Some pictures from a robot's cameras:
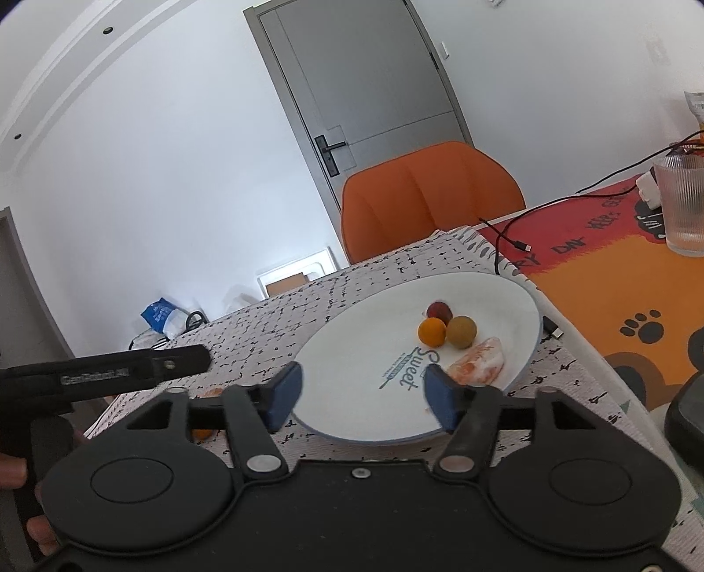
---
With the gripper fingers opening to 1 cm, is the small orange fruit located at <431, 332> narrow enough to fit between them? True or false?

False.

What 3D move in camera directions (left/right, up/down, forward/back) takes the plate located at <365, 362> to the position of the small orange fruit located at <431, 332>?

Right by 5.3 cm, up by 3.0 cm, back by 3.1 cm.

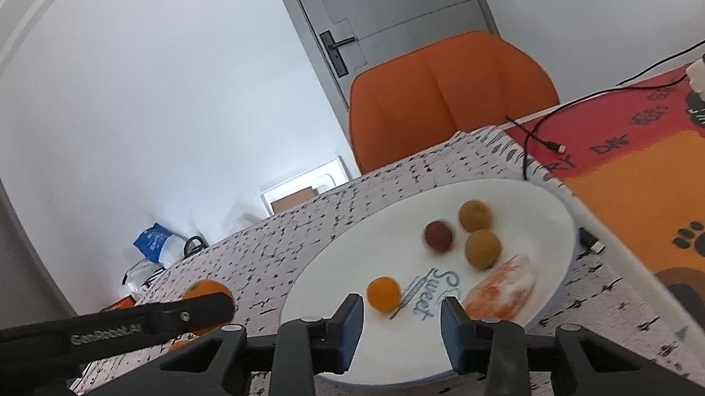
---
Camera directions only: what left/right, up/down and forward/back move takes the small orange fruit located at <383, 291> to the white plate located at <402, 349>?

Right by 1.3 cm, down by 3.1 cm, back by 3.1 cm.

